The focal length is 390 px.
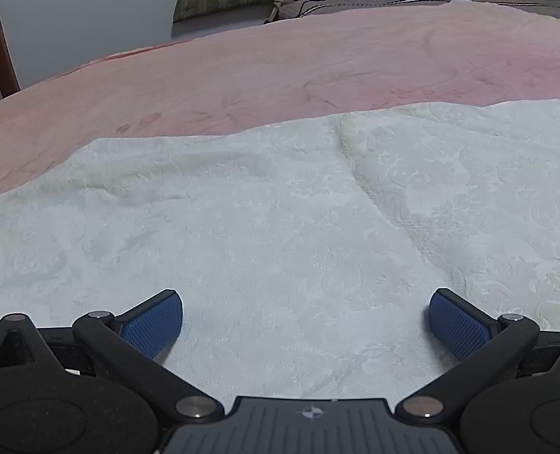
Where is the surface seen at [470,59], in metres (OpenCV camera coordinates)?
(0.224, -0.198, 0.384)

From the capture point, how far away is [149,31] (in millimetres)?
1367

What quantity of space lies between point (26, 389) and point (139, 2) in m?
1.629

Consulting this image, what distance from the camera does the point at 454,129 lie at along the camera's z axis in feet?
0.778

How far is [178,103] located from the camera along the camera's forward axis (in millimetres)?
407

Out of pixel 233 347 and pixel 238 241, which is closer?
pixel 233 347

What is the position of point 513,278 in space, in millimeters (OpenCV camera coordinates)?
(100, 23, 144)

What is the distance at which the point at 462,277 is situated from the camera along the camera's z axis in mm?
151

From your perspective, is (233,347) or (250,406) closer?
(250,406)

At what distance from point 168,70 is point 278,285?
0.461m

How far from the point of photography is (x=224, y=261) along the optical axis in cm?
17.7

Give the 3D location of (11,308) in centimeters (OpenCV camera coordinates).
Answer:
(-14.7, 4.6, 16.9)

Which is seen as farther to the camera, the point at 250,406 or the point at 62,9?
the point at 62,9

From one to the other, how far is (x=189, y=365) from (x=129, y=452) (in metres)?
0.090

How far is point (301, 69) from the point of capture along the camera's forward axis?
417mm

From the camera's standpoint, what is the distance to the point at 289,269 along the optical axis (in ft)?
0.557

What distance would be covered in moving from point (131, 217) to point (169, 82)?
0.322 metres

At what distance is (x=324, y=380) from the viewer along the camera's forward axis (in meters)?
0.128

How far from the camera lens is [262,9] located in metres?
1.369

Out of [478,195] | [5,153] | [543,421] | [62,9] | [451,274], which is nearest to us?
[543,421]

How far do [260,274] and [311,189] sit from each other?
64 millimetres

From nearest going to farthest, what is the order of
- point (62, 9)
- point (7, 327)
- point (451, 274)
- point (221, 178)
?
point (7, 327) < point (451, 274) < point (221, 178) < point (62, 9)

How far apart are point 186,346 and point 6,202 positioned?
20.1 centimetres
